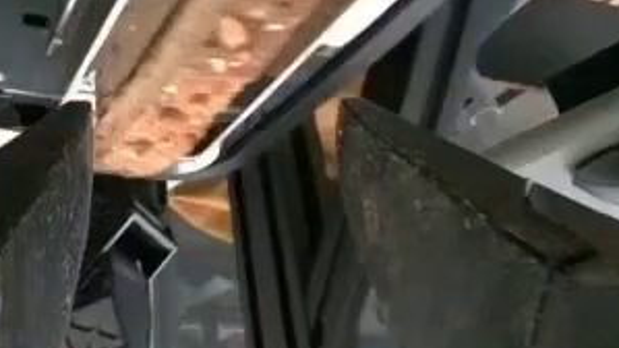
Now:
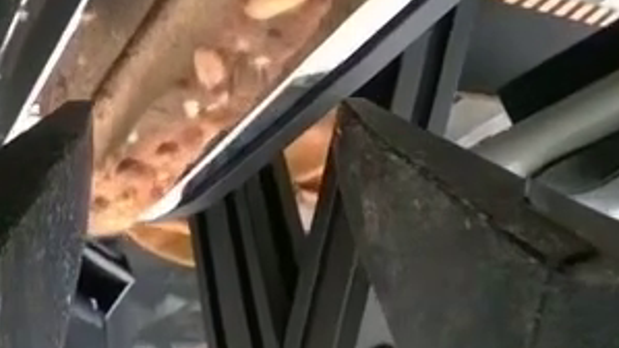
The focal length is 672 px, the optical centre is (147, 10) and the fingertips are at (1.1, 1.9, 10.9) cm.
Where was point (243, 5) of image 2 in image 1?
out of view
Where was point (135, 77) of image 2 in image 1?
[176, 41]
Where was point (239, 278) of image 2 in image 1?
[273, 259]
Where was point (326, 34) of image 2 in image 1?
[341, 7]
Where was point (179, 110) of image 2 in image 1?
[208, 66]
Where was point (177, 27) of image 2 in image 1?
[209, 0]
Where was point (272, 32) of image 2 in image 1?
[283, 3]
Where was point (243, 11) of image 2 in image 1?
out of view
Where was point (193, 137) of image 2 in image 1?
[222, 89]
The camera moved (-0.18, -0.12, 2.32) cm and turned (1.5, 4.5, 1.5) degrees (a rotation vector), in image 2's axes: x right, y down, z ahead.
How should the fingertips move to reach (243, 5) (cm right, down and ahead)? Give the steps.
In image 1: out of view, so can't triangulate
Depth by eye ≈ 10.9 cm
Right of the camera = (x - centre x) * depth / focal length = (243 - 147) * 10.9 / 672 = 1.6 cm
Down from the camera = (y - centre y) * depth / focal length = (5 - 10) * 10.9 / 672 = -0.1 cm
Offset = (right, down, depth) - fingertips = (1.6, -0.1, 10.9) - (1.1, 1.9, 10.9) = (0.5, -2.0, 0.0) cm
Between the fingers? no
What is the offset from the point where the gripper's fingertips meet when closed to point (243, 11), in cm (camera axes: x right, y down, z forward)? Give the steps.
In image 1: out of view, so can't triangulate
Depth by eye ≈ 11.0 cm
Right of the camera = (x - centre x) * depth / focal length = (243 - 147) * 11.0 / 672 = 1.6 cm
Down from the camera = (y - centre y) * depth / focal length = (11 - 10) * 11.0 / 672 = 0.0 cm
Offset = (right, down, depth) - fingertips = (1.6, 0.0, 11.0) - (1.1, 1.9, 10.9) = (0.5, -1.9, 0.1) cm
Between the fingers? maybe
